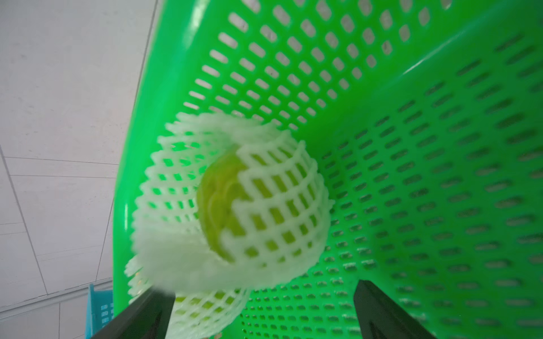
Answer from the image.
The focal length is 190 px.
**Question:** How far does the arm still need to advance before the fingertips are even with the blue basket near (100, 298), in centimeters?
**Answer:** 15.6cm.

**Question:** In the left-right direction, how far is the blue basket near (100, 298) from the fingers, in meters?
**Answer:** Left: 0.300m.

